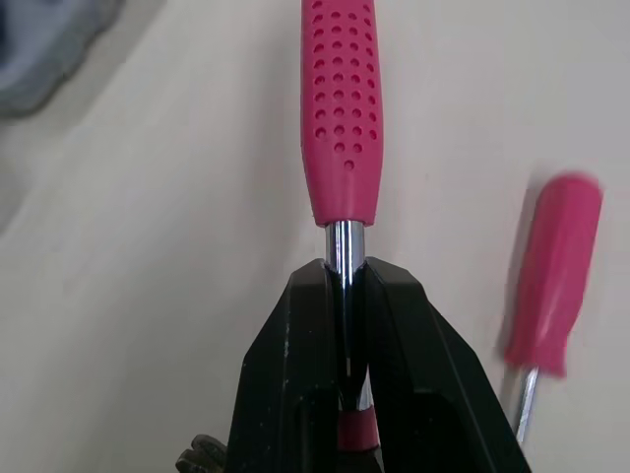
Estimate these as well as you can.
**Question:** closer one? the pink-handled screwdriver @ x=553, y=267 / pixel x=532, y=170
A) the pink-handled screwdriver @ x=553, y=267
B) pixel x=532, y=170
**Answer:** A

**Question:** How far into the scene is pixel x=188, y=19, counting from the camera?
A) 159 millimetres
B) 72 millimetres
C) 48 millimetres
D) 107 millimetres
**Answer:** A

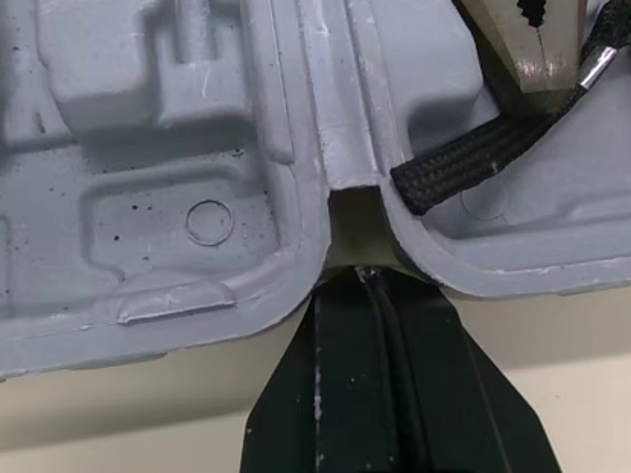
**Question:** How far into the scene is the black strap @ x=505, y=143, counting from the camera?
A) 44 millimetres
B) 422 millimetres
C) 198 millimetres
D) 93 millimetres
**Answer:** D

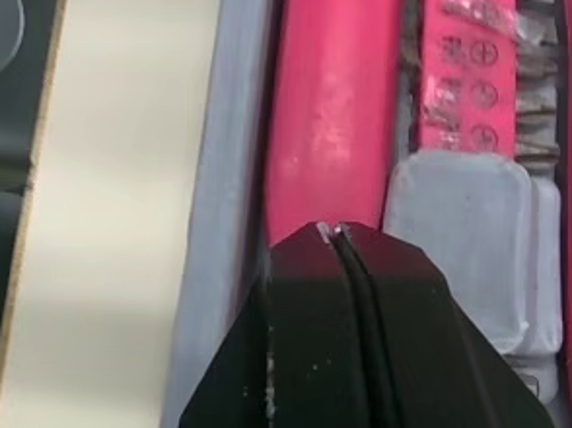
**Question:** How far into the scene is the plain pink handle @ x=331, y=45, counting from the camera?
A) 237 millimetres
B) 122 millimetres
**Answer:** B

